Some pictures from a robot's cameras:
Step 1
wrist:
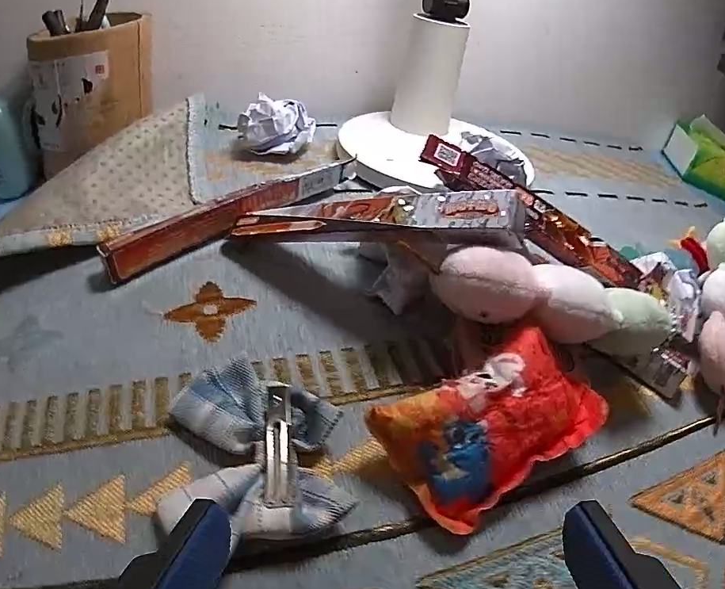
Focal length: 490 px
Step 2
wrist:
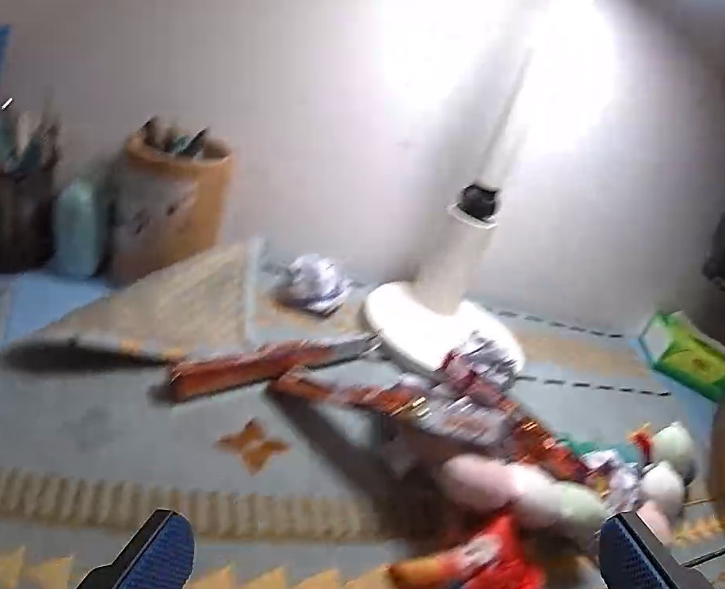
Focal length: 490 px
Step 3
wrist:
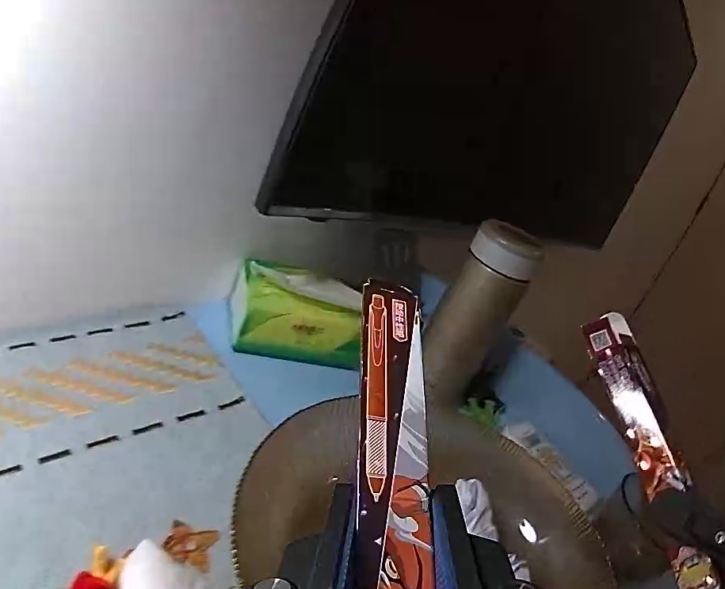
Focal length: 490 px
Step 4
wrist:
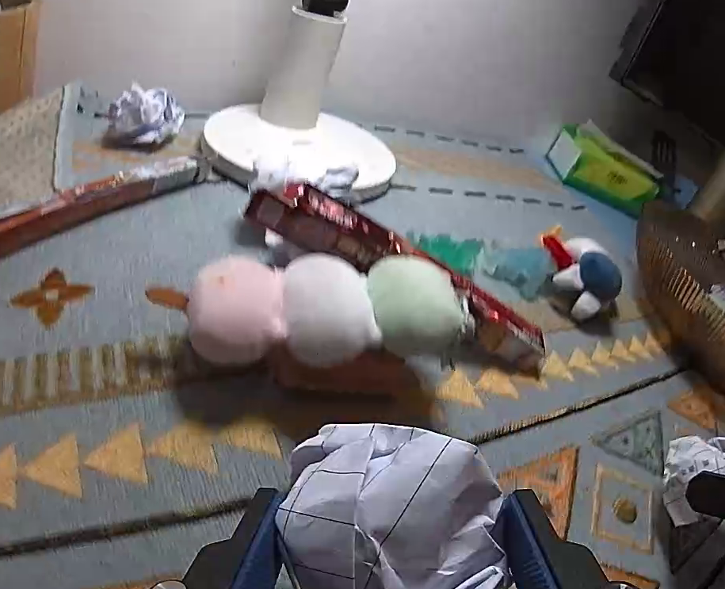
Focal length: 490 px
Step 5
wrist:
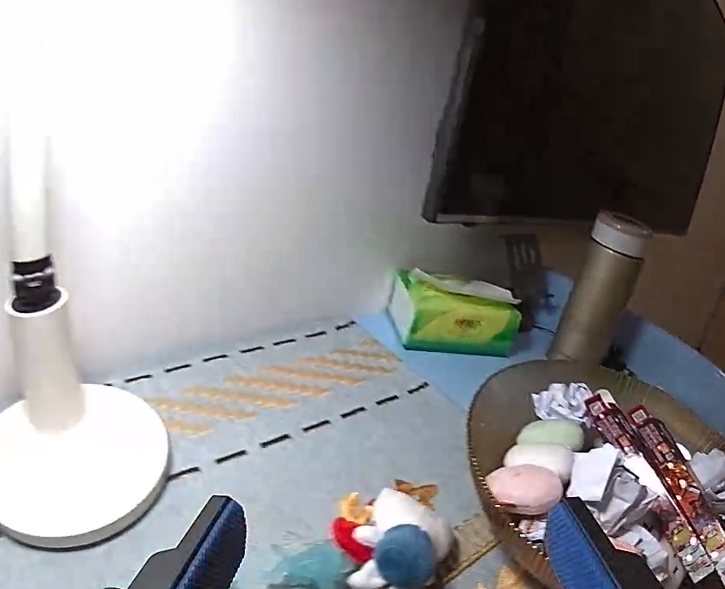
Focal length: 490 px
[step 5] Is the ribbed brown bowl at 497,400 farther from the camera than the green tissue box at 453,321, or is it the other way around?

The green tissue box.

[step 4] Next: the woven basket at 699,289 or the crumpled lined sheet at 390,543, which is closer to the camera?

The crumpled lined sheet.

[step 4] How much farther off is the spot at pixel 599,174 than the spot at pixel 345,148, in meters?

0.173 m.

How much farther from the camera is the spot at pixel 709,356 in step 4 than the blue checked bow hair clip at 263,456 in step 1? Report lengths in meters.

0.136 m.

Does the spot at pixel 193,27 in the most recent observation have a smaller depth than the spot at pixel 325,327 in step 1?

No.

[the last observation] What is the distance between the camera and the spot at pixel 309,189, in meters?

0.456 m.

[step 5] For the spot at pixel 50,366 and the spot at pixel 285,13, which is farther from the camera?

The spot at pixel 285,13.

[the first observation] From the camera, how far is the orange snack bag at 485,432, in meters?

0.156 m.

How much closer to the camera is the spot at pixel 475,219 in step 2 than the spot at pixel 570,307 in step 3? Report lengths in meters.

0.914 m.

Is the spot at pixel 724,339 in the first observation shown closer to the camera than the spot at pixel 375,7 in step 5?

Yes.

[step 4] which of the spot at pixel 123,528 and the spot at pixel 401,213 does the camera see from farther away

The spot at pixel 401,213.

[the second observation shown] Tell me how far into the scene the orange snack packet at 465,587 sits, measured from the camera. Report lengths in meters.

0.192 m.

